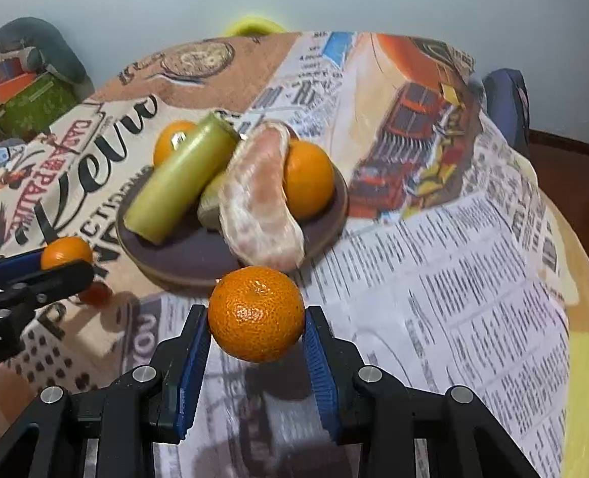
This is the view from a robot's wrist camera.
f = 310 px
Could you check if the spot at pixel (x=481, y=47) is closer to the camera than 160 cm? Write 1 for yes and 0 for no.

1

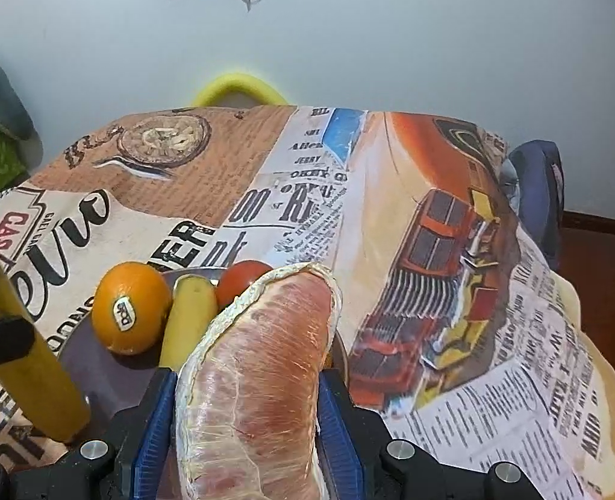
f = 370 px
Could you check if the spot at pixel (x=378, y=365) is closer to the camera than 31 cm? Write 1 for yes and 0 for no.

1

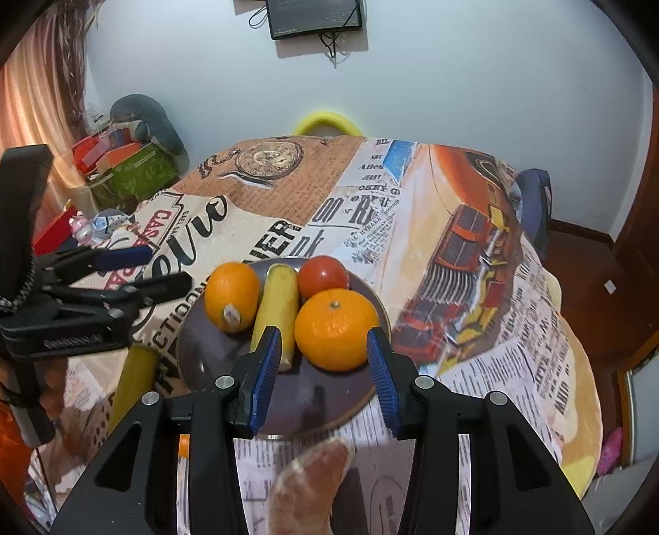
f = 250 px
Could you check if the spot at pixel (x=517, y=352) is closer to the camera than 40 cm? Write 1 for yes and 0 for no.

1

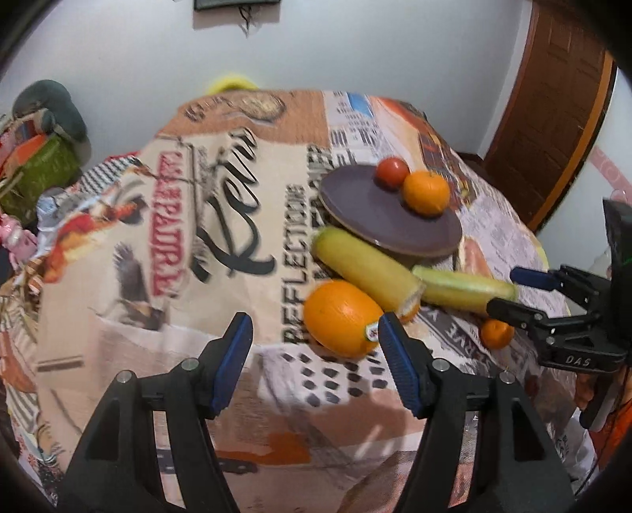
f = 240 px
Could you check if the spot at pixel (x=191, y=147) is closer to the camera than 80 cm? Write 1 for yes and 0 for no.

1

